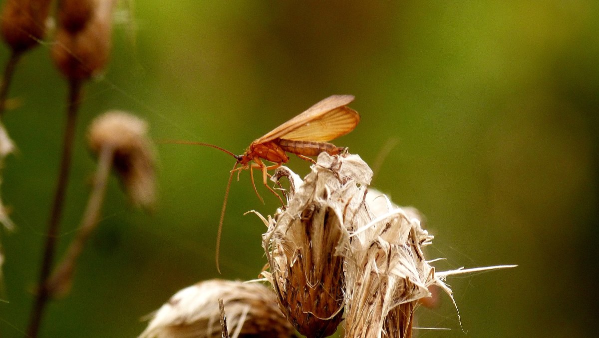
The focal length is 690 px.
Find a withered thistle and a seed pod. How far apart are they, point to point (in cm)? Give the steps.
Withered thistle: at (134, 174), depth ≈ 13.5 cm
Seed pod: at (128, 152), depth ≈ 13.3 cm
Difference in the image plane ≈ 0.4 cm
Depth difference = 13.5 − 13.3 = 0.2 cm
Total distance = √(difference in the image plane² + depth difference²) = √(0.4² + 0.2²) = 0.4 cm
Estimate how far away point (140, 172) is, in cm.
13.5
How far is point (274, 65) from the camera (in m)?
0.182
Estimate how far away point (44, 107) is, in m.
0.133
